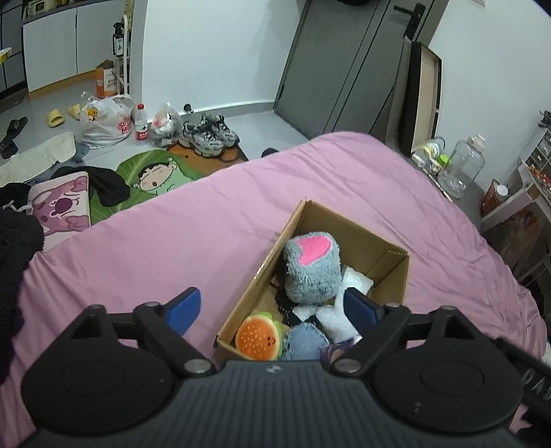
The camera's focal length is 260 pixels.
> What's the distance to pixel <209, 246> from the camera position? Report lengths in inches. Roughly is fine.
~13 inches.
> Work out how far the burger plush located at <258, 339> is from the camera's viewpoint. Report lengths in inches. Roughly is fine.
~10 inches.
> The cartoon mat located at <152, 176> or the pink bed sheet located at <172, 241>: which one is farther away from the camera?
The cartoon mat.
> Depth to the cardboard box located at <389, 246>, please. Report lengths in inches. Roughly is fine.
~12 inches.
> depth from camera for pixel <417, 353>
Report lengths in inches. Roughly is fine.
~2 inches.
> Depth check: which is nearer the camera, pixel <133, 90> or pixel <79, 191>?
Pixel <79, 191>.
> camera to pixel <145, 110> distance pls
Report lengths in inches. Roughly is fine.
~41 inches.
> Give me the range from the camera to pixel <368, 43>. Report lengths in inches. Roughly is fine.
~38 inches.
